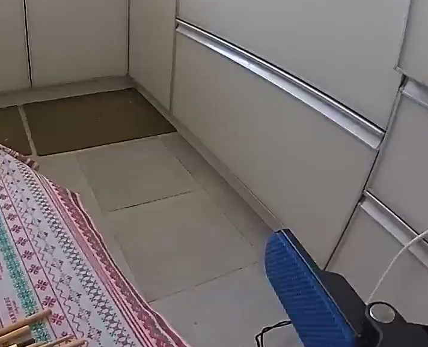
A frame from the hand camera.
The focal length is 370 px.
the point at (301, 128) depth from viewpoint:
73 cm
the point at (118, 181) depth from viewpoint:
104 cm
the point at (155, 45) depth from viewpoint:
120 cm
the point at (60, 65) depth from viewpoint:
129 cm
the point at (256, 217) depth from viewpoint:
100 cm
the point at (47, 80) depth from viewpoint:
130 cm
